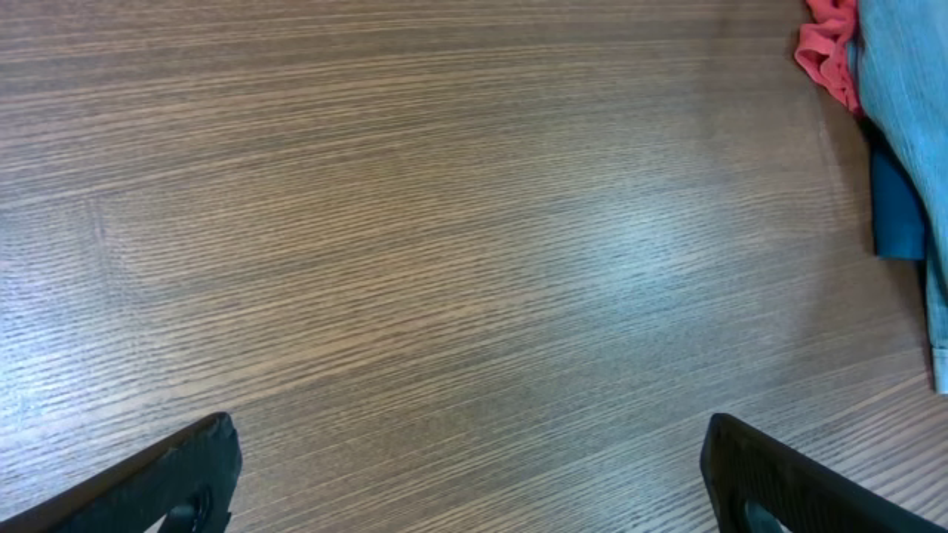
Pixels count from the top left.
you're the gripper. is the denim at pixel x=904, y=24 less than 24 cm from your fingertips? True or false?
False
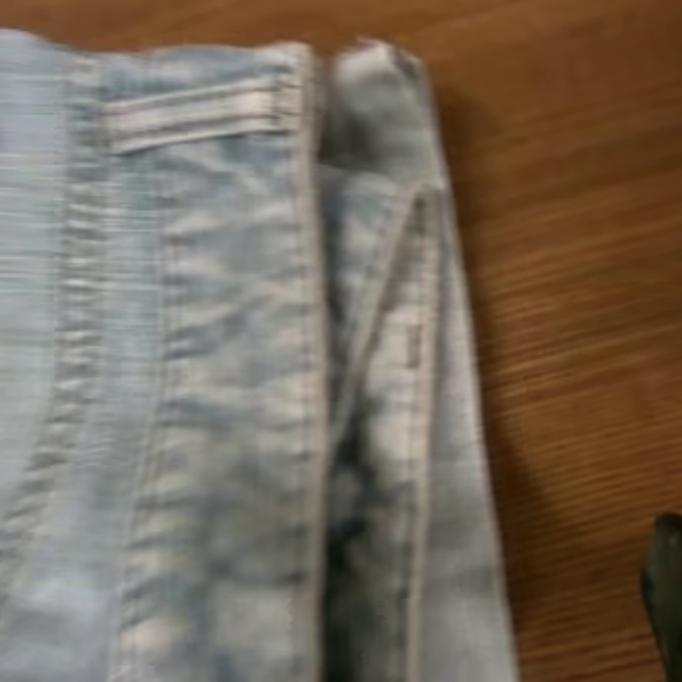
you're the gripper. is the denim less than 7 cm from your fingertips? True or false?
False
